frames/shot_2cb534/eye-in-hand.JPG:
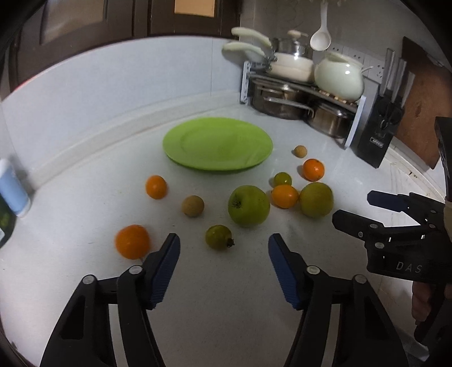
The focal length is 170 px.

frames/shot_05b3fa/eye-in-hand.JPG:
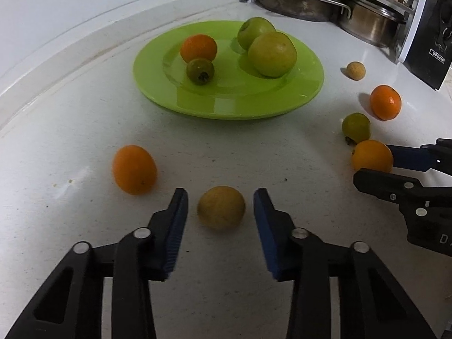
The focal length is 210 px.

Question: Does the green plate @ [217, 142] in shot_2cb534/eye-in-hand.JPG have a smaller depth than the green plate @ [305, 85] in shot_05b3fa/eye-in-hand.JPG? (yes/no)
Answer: No

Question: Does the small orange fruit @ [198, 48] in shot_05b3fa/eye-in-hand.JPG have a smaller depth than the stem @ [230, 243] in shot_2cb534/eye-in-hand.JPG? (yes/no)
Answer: No

